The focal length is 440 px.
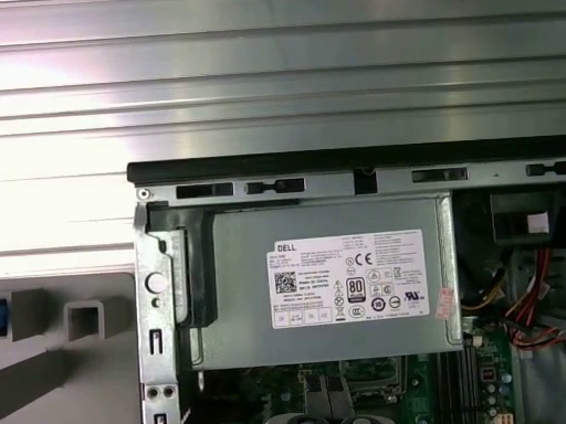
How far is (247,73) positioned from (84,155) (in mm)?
157

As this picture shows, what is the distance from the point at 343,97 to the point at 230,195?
0.214m

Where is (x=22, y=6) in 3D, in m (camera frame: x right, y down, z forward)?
(-0.229, -0.181, 0.395)

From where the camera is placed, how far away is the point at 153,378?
0.195 meters

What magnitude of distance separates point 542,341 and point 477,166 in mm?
212

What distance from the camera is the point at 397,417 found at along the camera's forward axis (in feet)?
1.116

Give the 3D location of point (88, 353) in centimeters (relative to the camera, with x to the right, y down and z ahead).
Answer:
(-16.2, 11.8, 36.2)

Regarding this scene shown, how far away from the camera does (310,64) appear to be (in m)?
0.387

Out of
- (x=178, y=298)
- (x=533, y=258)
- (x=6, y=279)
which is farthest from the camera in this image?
(x=6, y=279)

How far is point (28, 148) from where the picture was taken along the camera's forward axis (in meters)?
0.384

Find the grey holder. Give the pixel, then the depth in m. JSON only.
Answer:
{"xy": [108, 401], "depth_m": 0.358}

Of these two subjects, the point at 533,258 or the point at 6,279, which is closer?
the point at 533,258

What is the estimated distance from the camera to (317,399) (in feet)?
0.456

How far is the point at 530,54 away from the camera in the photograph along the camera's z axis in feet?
1.267

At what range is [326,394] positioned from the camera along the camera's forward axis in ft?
0.463

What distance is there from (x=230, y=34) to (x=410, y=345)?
0.305 m

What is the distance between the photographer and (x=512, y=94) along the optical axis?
1.258ft

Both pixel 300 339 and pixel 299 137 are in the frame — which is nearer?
pixel 300 339
